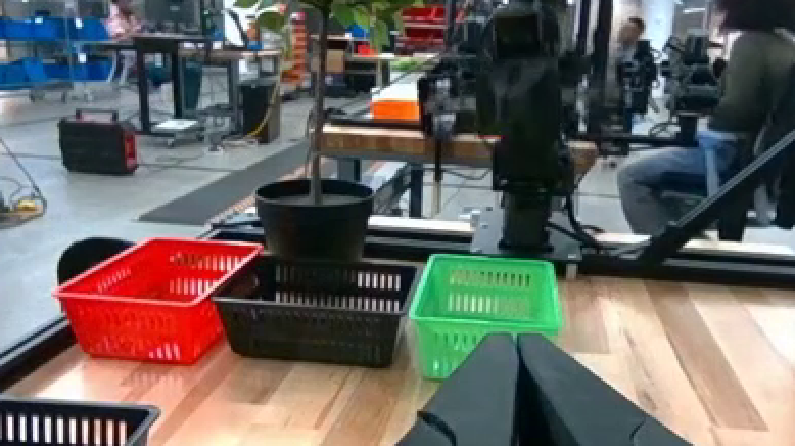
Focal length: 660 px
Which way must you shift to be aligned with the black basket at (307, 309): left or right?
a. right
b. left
b
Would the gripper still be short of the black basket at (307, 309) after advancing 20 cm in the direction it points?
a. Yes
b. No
a
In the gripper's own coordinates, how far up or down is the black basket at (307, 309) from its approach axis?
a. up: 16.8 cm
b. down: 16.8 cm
b
